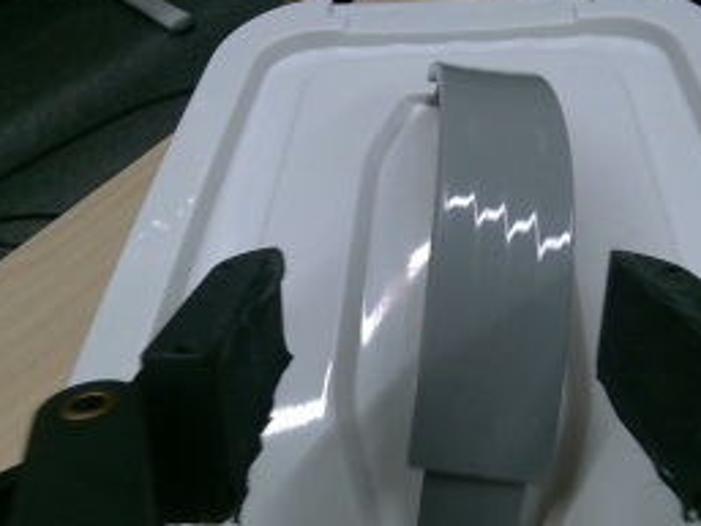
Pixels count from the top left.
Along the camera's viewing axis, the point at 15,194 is 1.35m out.
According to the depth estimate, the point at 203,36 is 1.64m from the camera.
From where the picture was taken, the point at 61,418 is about 0.06m away.
